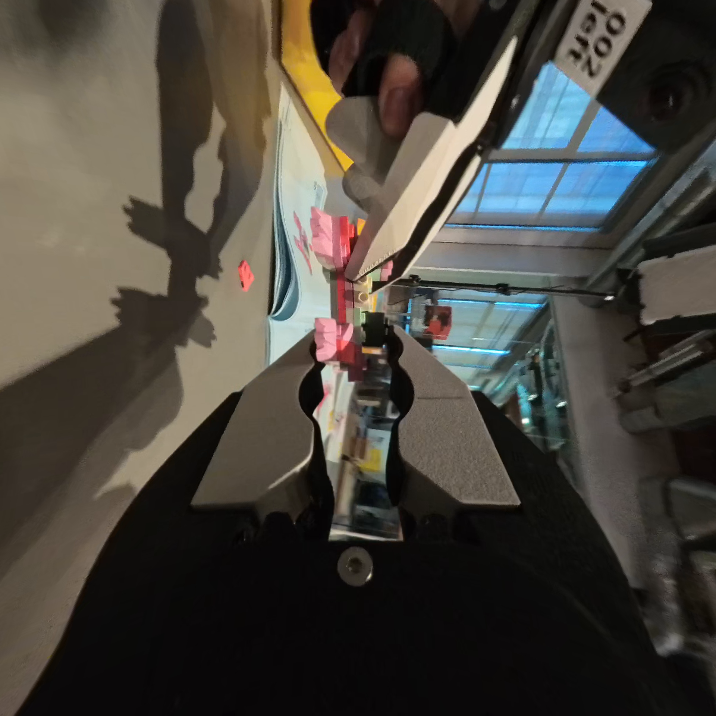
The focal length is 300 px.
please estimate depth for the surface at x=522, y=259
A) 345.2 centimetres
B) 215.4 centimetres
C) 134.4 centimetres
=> A
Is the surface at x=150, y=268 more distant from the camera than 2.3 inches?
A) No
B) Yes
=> B
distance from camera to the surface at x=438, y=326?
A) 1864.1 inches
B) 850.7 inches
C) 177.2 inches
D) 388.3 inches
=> C
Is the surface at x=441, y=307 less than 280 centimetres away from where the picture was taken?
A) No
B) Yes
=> A
